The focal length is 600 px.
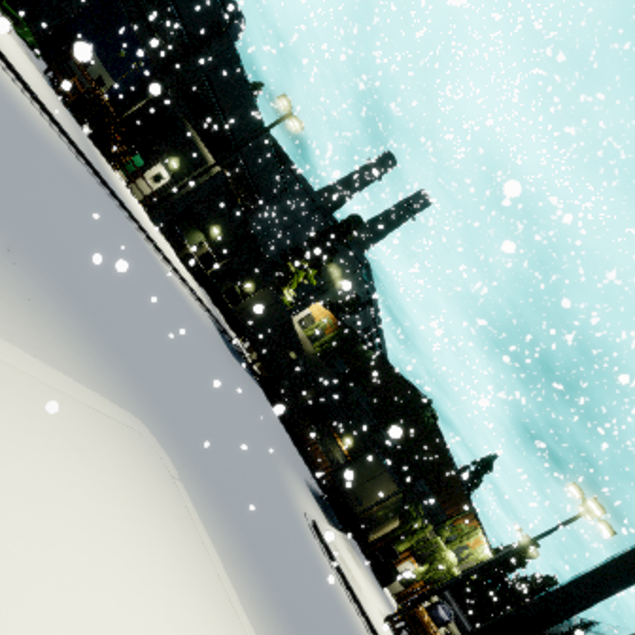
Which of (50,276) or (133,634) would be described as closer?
(133,634)

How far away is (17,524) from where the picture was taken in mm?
4376

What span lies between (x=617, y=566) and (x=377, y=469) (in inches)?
1151

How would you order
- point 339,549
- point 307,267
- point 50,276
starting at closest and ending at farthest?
point 50,276 < point 339,549 < point 307,267

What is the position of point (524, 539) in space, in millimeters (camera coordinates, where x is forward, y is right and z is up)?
(43307, 13875, -15487)

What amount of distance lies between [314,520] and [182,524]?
664 inches

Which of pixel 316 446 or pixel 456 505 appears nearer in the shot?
pixel 456 505

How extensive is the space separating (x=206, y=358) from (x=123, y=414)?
15.9 meters

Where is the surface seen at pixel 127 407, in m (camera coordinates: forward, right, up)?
(10.08, -3.32, -1.59)

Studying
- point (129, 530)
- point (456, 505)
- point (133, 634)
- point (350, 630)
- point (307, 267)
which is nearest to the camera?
point (133, 634)

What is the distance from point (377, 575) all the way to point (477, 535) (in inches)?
460

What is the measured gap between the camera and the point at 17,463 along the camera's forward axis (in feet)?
16.2

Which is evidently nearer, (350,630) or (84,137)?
(350,630)

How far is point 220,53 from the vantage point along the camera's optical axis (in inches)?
1540

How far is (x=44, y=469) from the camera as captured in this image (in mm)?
5361

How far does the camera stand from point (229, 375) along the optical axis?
94.1 feet

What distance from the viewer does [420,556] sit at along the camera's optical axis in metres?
44.5

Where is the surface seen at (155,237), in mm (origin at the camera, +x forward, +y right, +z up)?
(31815, -8684, 4178)

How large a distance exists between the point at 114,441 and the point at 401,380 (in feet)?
143

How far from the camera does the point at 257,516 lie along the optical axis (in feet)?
49.7

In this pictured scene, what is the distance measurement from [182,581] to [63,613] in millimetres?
2932

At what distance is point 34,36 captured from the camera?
1237 inches

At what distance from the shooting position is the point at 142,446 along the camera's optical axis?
8.64 metres
